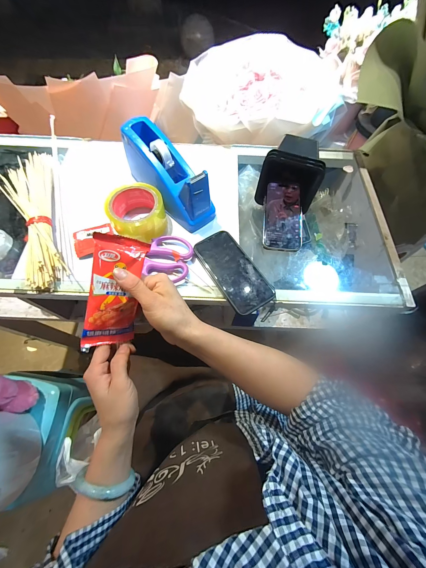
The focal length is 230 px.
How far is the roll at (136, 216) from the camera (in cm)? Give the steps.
Edges: (105, 213), (166, 213)
Physical size across the line of sight ≈ 11.4 cm
Apparent size = 166 - 105 = 61 px
Distance = focal length * physical size / apparent size = 230 * 11.4 / 61 = 43.0 cm
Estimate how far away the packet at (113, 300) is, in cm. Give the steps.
Edges: (121, 236), (108, 344)
Physical size across the line of sight ≈ 13.4 cm
Apparent size = sqrt((121 - 108)^2 + (344 - 236)^2) = 109 px
Distance = focal length * physical size / apparent size = 230 * 13.4 / 109 = 28.3 cm
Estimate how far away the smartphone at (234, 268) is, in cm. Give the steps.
Edges: (206, 237), (260, 309)
Physical size across the line of sight ≈ 15.8 cm
Apparent size = sqrt((260 - 206)^2 + (309 - 237)^2) = 90 px
Distance = focal length * physical size / apparent size = 230 * 15.8 / 90 = 40.4 cm
